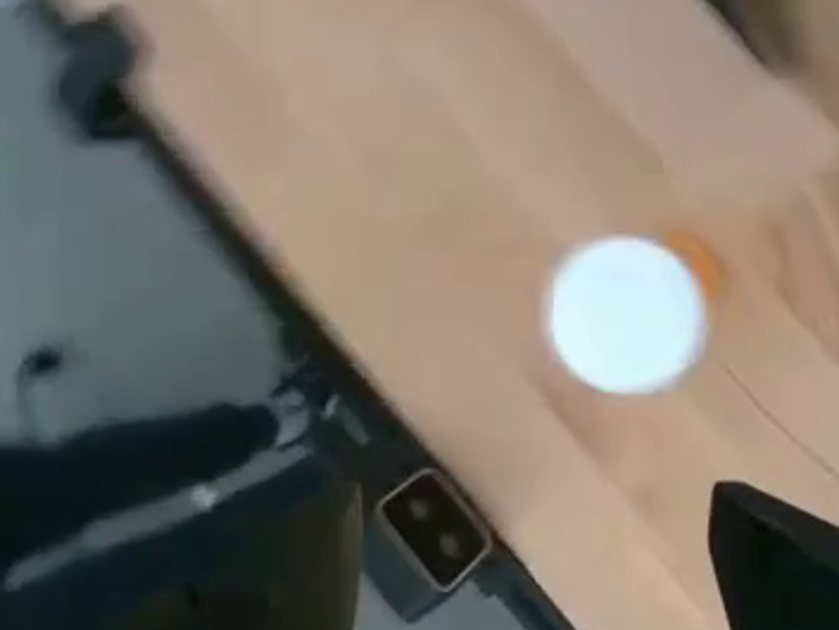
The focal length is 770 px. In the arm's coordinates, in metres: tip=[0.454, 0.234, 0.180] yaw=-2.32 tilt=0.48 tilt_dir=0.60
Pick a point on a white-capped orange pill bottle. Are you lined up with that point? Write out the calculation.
White-capped orange pill bottle: at (628, 315)
Where the gripper would land: (705, 351)
Gap right in the picture ≈ -0.021 m
Gap up in the picture ≈ 0.009 m
Picture right, in the arm's axes = (cos(yaw), sin(yaw)) = (cos(-2.32), sin(-2.32)) = (-0.681, -0.732)
Picture up, in the arm's axes = (-sin(yaw), cos(yaw)) = (0.732, -0.681)
Move = gap right * picture right + gap up * picture up = -0.021 * (-0.681, -0.732) + 0.009 * (0.732, -0.681) = (0.021, 0.009) m
New position = tip + move = (0.454, 0.234) + (0.021, 0.009) = (0.475, 0.243) m
Length of the move = sqrt(0.021^2 + 0.009^2) = 0.023 m
Lined up (within 0.02 m)? 0.023 >= 0.02, so no
